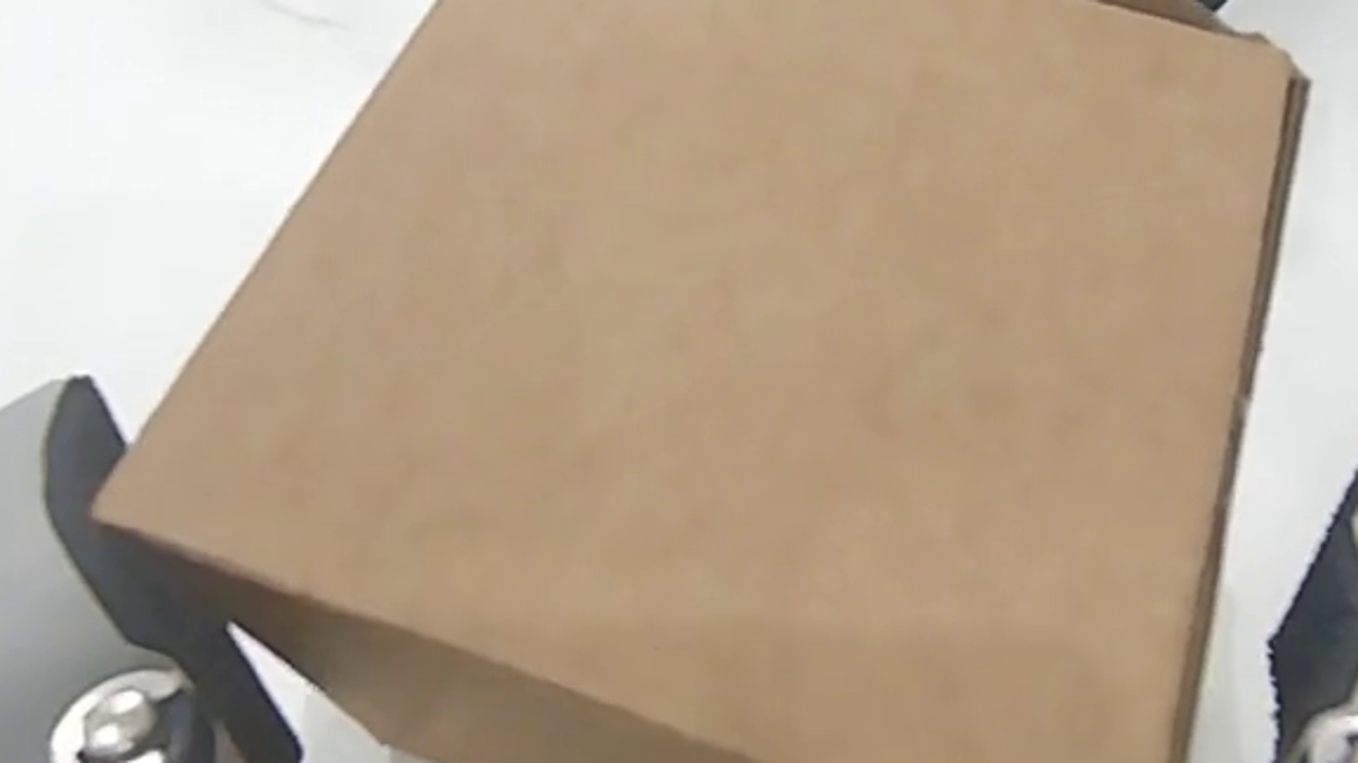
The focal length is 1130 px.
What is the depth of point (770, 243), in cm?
9.4
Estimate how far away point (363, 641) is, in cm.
8.8
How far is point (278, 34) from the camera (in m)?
0.213
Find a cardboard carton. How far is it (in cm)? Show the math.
Location: (721, 415)
Endpoints: (333, 155), (1227, 495)
Apparent span = √((1227 - 333)² + (495 - 155)²) = 956 px
Actual span ≈ 7.9 cm
Distance from the camera = focal length · actual span / apparent span = 1130 · 7.9 / 956 = 9.3 cm
